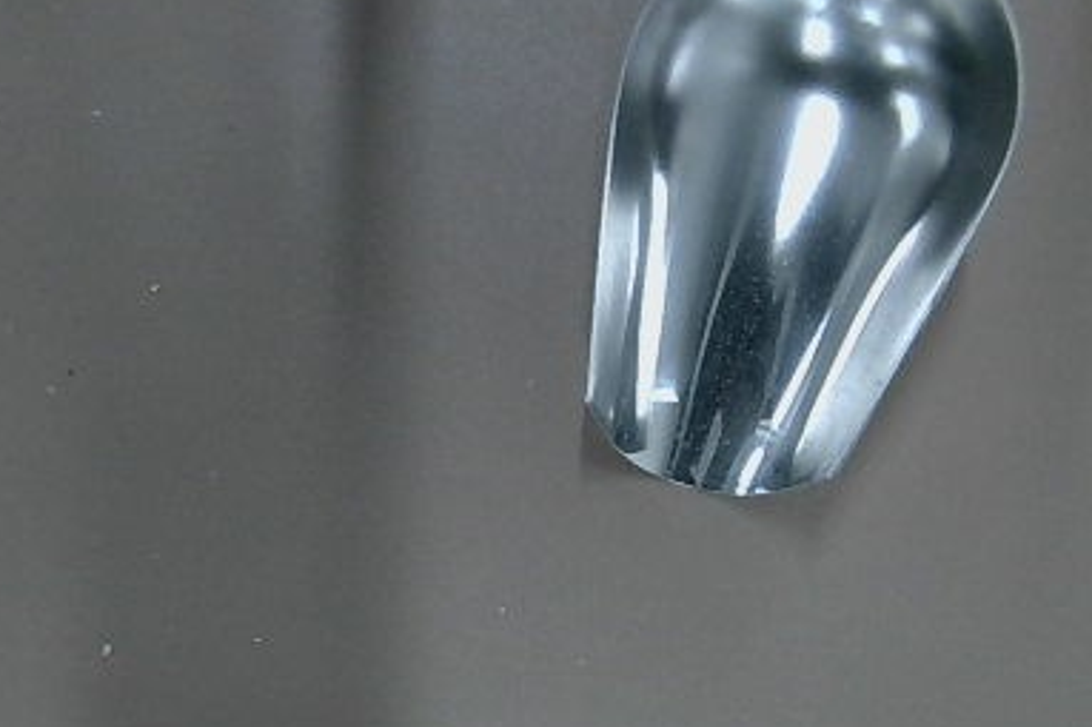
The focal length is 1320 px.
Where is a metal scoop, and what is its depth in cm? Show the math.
Pixel: (819, 81)
Opposite edges: (610, 139), (987, 201)
Size in pixels = sqrt((987 - 610)^2 + (201 - 139)^2) = 382 px
Actual size: about 9.5 cm
Depth = focal length * actual size / size in pixels = 1320 * 9.5 / 382 = 32.8 cm
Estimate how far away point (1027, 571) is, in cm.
35.9
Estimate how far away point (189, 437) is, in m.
0.373
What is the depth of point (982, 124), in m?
0.324
